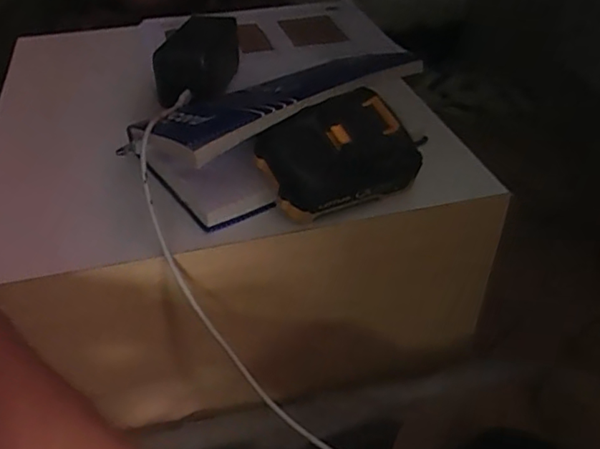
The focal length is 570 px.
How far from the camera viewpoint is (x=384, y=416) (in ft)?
1.563

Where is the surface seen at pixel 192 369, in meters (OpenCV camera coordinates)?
(-0.086, 0.117, 0.460)

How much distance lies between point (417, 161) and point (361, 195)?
53 millimetres

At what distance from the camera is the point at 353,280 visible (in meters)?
0.453

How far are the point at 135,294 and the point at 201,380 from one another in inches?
4.49

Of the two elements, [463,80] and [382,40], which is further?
[463,80]

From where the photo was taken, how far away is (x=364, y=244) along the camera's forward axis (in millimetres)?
427

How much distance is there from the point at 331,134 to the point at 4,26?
93.1cm

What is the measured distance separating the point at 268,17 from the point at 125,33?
182 mm

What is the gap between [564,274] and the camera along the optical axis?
695 millimetres

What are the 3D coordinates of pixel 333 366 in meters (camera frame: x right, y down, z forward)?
(0.029, 0.124, 0.497)

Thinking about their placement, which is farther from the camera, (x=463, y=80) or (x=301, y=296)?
(x=463, y=80)

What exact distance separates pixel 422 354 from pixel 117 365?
0.264 metres

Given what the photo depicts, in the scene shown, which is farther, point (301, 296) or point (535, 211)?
point (535, 211)

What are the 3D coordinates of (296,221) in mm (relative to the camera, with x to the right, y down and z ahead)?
(-2, -2, 408)

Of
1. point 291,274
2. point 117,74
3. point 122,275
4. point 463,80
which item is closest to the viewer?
point 122,275

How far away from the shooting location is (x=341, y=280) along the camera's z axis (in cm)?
44.8

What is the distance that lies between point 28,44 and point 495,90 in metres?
0.738

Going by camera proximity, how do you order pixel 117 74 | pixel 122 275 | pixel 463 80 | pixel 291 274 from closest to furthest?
1. pixel 122 275
2. pixel 291 274
3. pixel 117 74
4. pixel 463 80

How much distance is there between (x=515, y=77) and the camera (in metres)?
0.967

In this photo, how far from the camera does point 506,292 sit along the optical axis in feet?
2.394

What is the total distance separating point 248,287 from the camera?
16.68 inches

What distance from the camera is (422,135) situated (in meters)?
0.504
